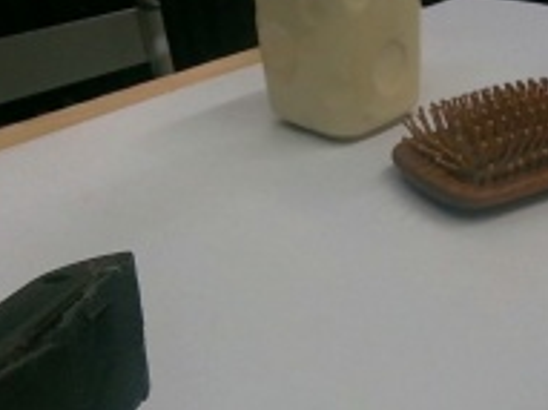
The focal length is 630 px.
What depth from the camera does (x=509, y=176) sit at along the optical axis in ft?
0.987

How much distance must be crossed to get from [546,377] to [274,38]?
0.873 feet

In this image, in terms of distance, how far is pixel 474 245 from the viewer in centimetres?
28.0

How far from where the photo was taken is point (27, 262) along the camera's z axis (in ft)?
1.045

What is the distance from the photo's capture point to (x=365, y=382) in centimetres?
21.5

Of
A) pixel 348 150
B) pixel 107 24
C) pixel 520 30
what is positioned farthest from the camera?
pixel 107 24

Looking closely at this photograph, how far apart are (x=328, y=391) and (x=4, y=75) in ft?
5.718

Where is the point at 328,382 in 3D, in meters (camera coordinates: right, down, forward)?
(0.019, 0.063, 0.218)

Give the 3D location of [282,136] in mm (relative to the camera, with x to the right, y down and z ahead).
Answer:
(7, -44, 415)

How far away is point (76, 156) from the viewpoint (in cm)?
42.3

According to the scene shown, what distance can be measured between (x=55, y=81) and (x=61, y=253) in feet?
5.374

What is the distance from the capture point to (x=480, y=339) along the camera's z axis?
0.225m

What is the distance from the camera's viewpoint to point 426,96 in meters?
0.454

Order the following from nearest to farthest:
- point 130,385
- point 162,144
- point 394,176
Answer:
point 130,385
point 394,176
point 162,144

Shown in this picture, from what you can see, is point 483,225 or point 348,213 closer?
point 483,225

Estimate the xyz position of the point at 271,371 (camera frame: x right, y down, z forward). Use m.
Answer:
(-0.001, 0.061, 0.229)

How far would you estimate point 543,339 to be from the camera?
22.0cm

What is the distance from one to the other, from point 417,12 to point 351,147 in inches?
3.68

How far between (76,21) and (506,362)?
1983mm

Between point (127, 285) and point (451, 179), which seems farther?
point (451, 179)

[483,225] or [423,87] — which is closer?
[483,225]

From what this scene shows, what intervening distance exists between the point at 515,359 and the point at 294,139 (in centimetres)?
23.2

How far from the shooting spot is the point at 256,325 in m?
0.253
